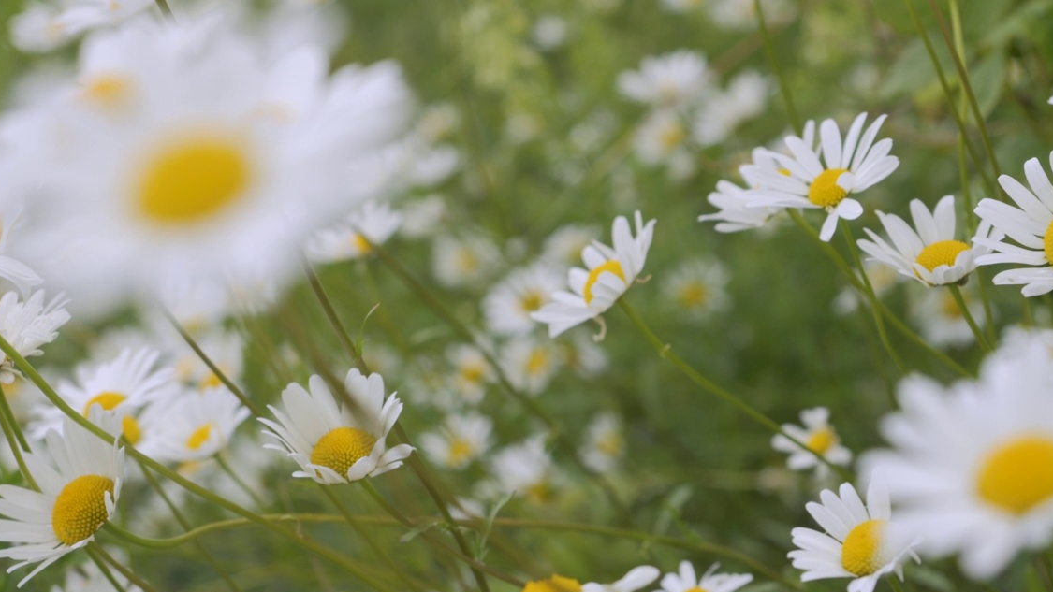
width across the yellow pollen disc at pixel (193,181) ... 1 cm
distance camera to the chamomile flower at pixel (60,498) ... 28 cm
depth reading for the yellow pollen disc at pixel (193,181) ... 20 cm
